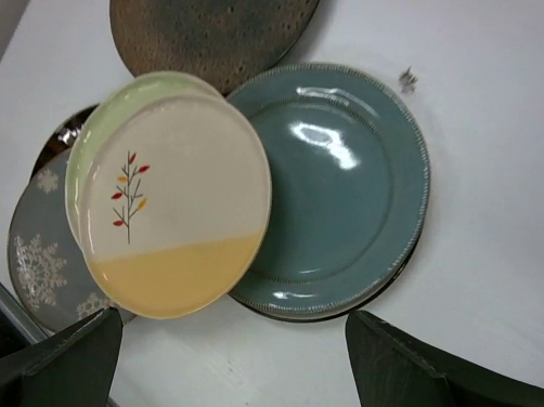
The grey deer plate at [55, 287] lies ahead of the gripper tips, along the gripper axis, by 20.2 cm.
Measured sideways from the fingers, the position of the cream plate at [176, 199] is 5.3 cm to the left.
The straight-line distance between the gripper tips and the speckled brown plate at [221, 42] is 37.5 cm.
